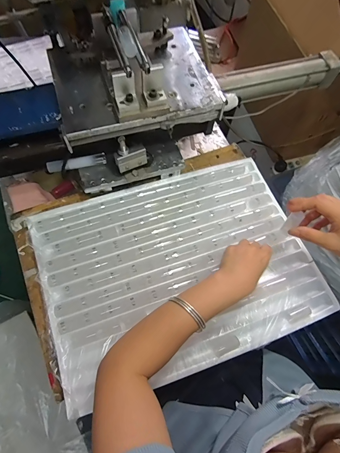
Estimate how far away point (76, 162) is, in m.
0.475
